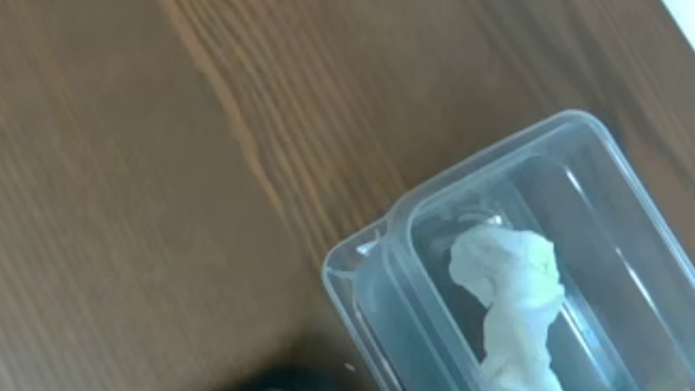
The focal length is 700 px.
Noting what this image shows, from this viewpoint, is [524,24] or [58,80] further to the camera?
[524,24]

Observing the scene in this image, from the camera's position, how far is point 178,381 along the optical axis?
0.351 m

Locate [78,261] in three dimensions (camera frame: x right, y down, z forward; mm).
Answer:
(-141, 35, 356)

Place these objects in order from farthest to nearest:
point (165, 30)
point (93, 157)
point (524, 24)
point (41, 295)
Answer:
point (524, 24) > point (165, 30) > point (93, 157) > point (41, 295)

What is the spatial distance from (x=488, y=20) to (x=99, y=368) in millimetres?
341

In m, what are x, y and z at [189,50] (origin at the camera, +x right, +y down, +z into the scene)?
(-0.094, -0.086, 0.416)

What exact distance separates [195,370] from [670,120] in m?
0.381

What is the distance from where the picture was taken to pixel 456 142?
0.454m

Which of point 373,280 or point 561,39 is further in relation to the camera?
point 561,39

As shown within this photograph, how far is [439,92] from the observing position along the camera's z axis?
462 millimetres

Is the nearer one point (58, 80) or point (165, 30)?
point (58, 80)

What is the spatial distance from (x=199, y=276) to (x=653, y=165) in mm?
326

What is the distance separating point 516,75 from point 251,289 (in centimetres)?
23.9

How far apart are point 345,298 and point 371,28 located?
0.592 ft

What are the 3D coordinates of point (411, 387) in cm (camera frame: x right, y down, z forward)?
(3.5, 10.7, 38.1)

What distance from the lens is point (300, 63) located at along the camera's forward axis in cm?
43.7

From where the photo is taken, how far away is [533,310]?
390mm

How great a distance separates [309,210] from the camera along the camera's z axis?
1.332 ft

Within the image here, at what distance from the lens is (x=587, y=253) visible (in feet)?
1.309

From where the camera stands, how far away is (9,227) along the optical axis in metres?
0.350

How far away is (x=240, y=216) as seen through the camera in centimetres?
39.2

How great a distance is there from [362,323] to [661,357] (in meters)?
0.168

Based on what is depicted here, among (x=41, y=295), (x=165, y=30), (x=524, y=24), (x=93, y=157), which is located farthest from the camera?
(x=524, y=24)
